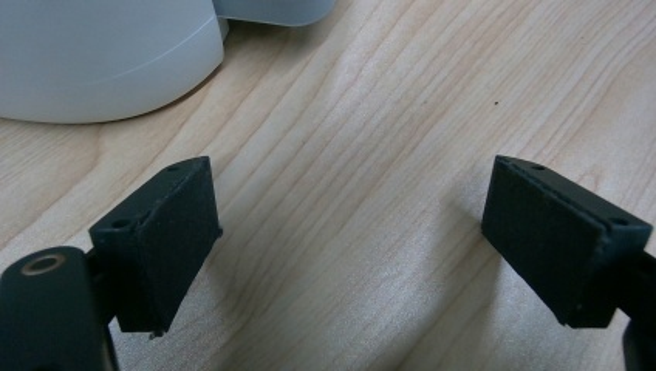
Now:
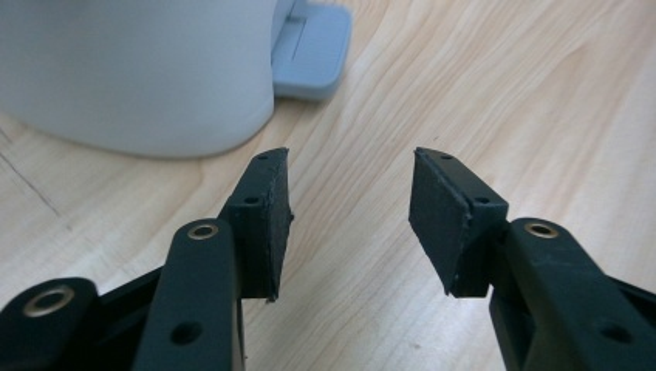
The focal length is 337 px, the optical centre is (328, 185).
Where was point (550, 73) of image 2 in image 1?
out of view
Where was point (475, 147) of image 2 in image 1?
[566, 119]
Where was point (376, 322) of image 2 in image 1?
out of view
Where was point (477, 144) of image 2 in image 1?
[568, 114]
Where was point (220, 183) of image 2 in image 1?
[126, 166]
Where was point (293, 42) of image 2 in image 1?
out of view
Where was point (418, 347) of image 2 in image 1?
out of view
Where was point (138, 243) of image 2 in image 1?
out of view
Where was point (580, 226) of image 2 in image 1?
out of view
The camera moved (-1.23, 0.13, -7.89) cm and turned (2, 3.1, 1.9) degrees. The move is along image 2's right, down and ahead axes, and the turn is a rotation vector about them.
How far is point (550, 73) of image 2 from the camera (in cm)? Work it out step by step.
In image 1: out of view, so can't triangulate
Depth ≈ 23.2 cm
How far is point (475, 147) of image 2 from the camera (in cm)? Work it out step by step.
In image 1: (566, 119)
Lens distortion: small
With the camera's turn undone = (566, 119) rotated by (-2, -3.1, -1.9) degrees = (536, 126)
Disparity in x = 536 − 475 = 61 px
Pixels from centre = 536 − 328 = 208 px
Depth = (focal length × move right − pixels from centre × move ahead) / disparity = (337 × (-1.23) − 208 × (-7.89)) / 61 = (-414.51 − (-1641.12)) / 61 = 1226.61 / 61 = 20.1 cm
